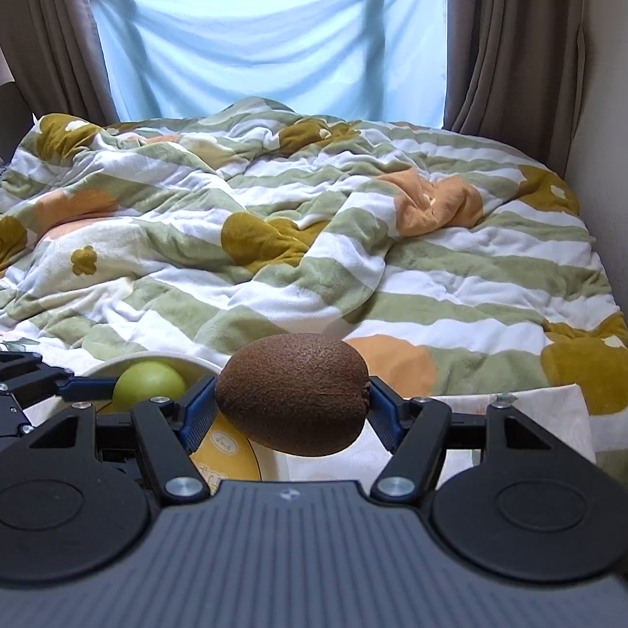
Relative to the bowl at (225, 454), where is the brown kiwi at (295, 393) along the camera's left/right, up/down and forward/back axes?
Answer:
right 0.044 m, up 0.074 m, back 0.110 m
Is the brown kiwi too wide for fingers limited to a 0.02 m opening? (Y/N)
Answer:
Y
